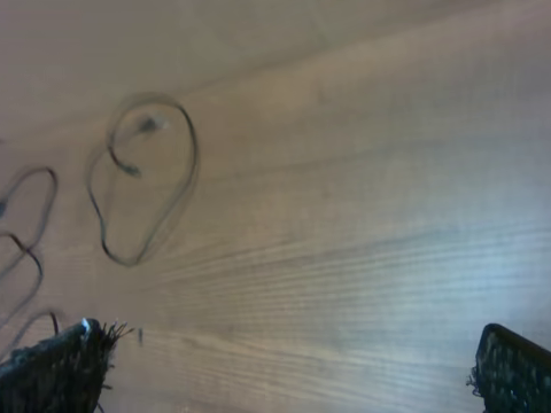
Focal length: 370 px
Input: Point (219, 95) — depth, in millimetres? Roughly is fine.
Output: 575
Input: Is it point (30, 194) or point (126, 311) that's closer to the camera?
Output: point (126, 311)
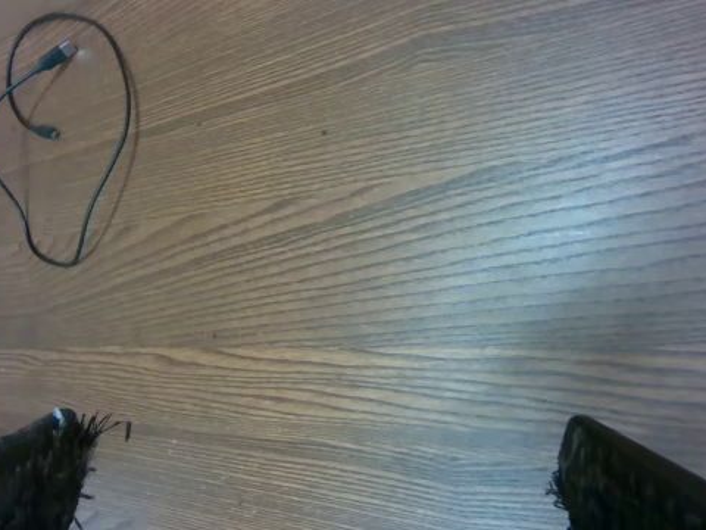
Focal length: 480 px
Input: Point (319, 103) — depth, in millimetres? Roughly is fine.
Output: 377
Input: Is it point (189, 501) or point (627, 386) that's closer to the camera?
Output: point (627, 386)
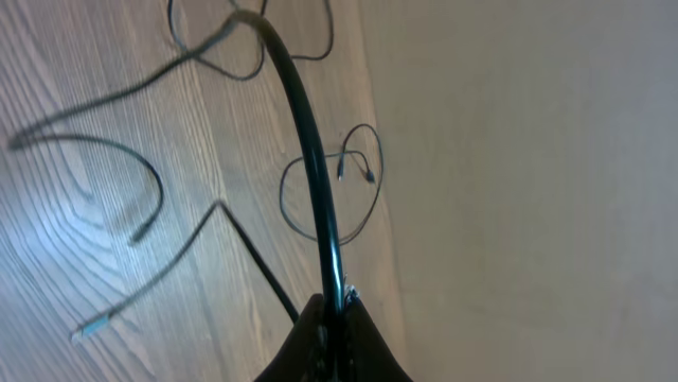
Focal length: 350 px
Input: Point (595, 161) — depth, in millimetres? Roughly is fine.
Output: 513
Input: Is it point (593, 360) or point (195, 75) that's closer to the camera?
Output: point (195, 75)
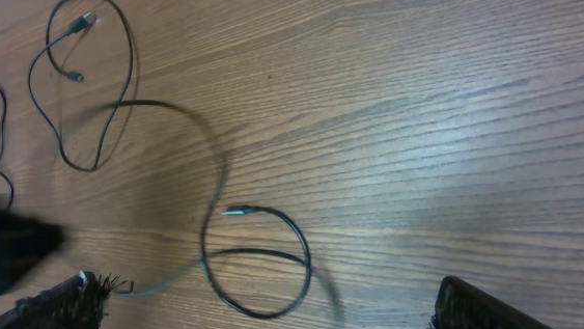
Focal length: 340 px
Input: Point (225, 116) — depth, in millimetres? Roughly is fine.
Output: 397
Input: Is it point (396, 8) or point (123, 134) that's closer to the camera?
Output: point (396, 8)
